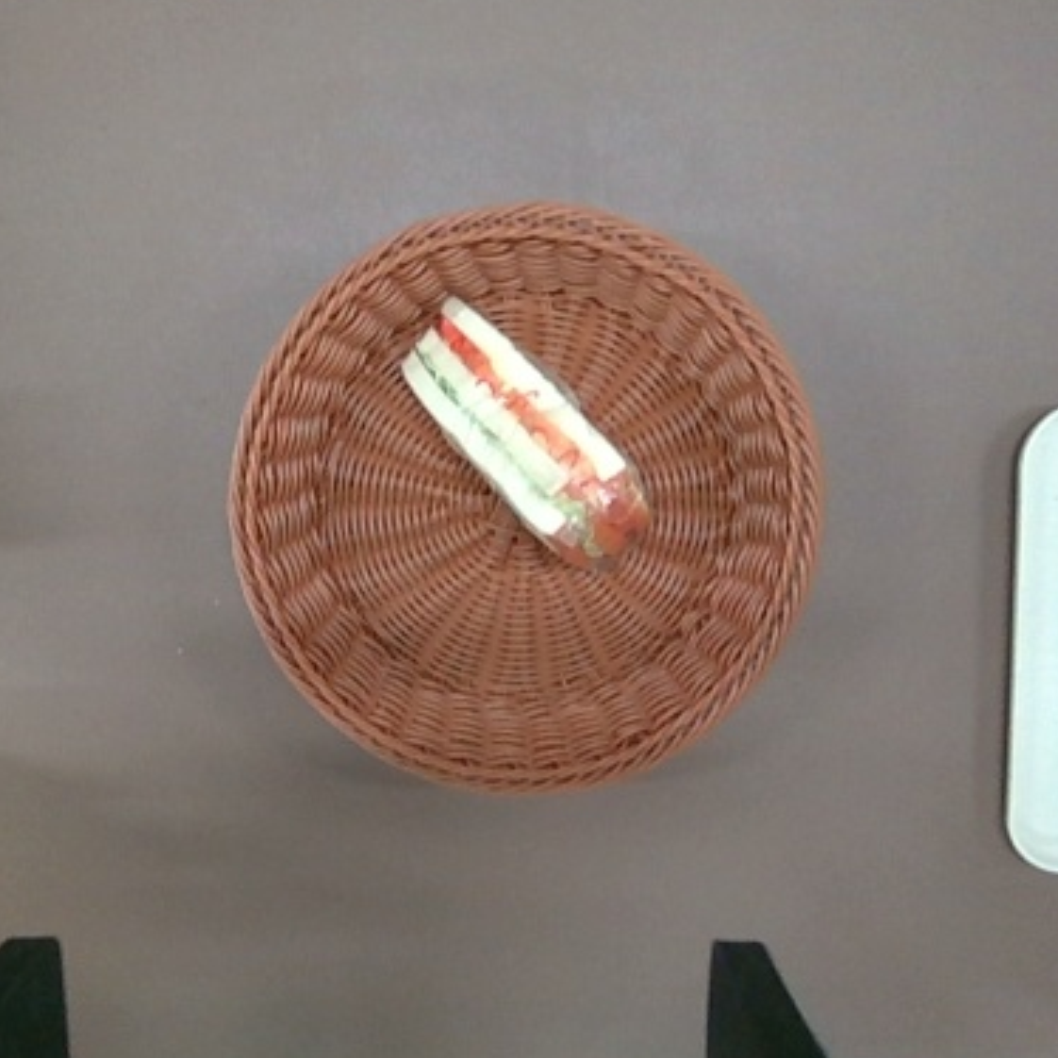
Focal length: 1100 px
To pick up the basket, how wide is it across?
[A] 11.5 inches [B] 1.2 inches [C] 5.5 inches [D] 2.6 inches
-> A
